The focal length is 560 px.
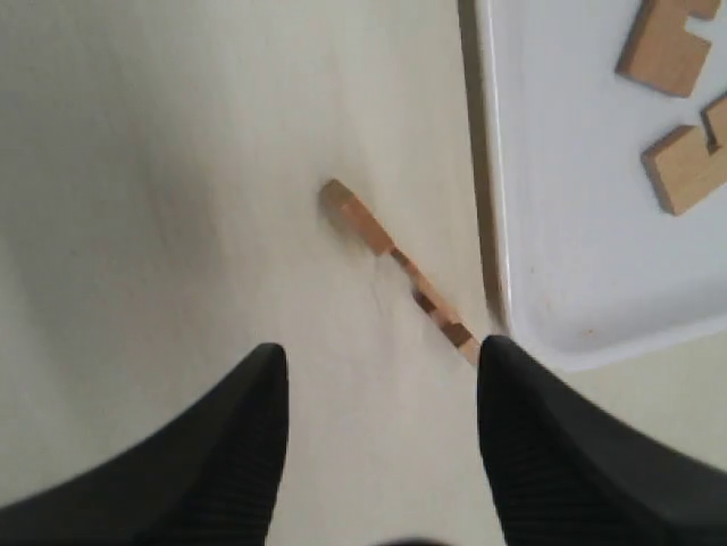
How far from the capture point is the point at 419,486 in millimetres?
206

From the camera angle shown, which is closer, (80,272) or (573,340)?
(80,272)

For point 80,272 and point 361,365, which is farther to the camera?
point 361,365

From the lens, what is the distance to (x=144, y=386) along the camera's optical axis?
16.7cm

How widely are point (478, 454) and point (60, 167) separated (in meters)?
0.168

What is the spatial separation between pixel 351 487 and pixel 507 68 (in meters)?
0.148

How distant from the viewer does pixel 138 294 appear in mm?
159

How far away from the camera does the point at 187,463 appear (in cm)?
7.0

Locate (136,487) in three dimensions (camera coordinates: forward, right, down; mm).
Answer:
(64, -25, 27)

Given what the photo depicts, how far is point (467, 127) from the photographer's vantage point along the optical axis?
173mm

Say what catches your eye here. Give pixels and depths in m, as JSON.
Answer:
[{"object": "white tray", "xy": [568, 262], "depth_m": 0.194}]

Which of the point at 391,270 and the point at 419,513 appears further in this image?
the point at 419,513

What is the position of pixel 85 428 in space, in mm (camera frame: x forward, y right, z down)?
(165, -81, 52)

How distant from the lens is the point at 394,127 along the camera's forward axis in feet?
0.547

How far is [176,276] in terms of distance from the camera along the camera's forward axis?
0.161 m

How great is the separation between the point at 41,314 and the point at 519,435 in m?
0.129

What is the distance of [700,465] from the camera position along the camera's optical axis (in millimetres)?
69

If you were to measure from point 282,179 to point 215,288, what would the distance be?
3.8 cm
